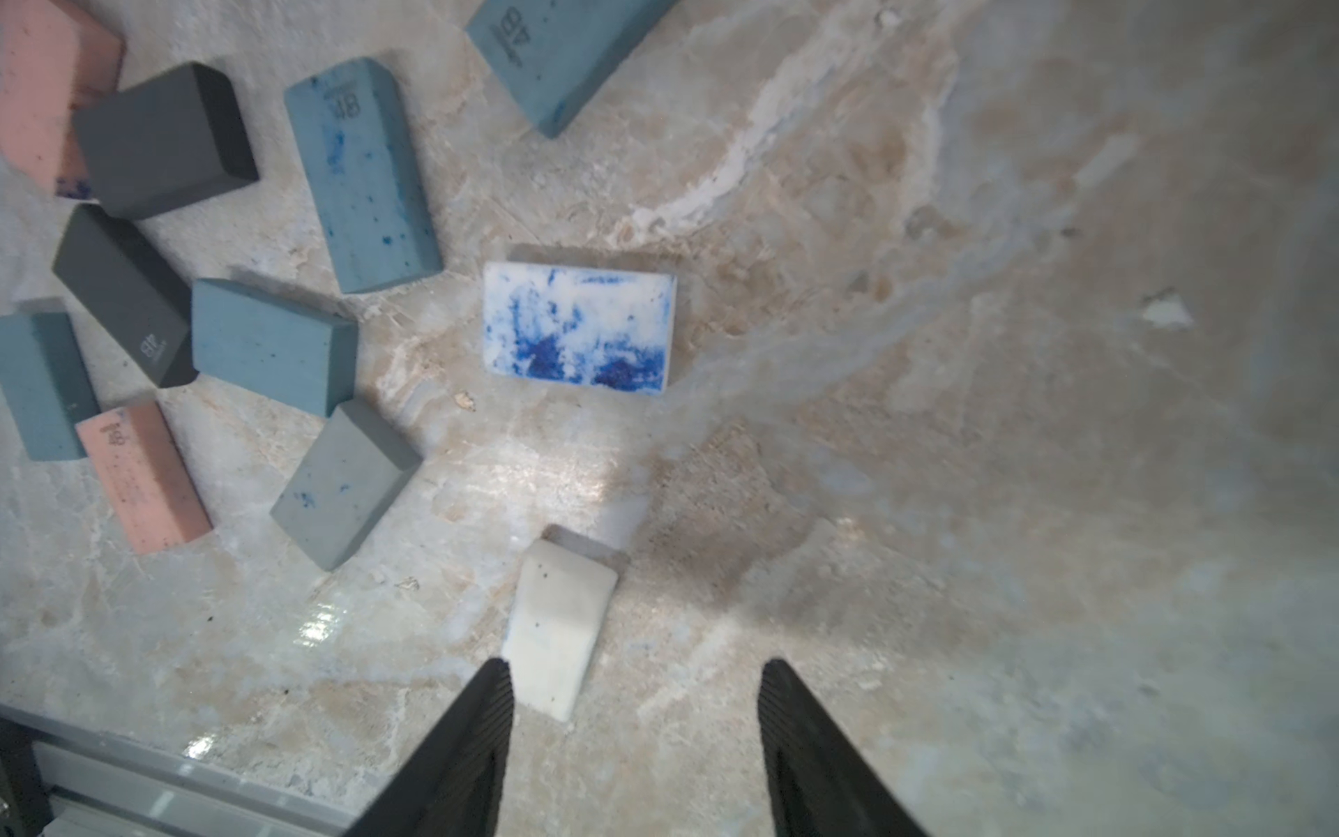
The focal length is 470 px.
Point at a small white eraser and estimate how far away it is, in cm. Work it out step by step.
Location: (565, 588)
Endpoints: (524, 704), (574, 554)
Span in pixels = √((574 − 524)² + (704 − 554)²) = 158 px
Actual span ≈ 4.4 cm
Depth = focal length × actual span / span in pixels = 470 × 4.4 / 158 = 13.1 cm
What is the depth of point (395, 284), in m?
0.120
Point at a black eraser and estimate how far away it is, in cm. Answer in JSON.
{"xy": [164, 146], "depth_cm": 11.9}
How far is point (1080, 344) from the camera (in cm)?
9.5
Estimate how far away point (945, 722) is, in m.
0.119
